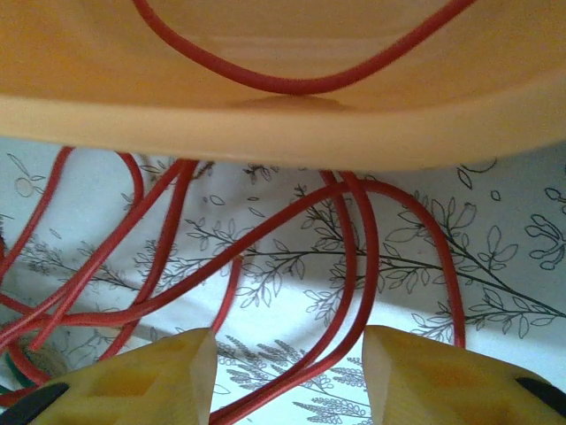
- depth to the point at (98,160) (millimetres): 121
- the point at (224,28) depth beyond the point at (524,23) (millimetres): 21
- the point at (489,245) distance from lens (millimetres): 95
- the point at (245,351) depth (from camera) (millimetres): 126
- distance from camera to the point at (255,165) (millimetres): 107
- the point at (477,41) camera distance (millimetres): 80
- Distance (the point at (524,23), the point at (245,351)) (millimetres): 125
